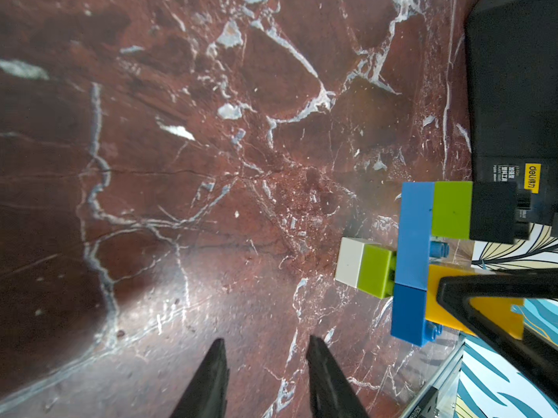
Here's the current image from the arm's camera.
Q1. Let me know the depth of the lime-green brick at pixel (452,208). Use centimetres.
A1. about 16.0 cm

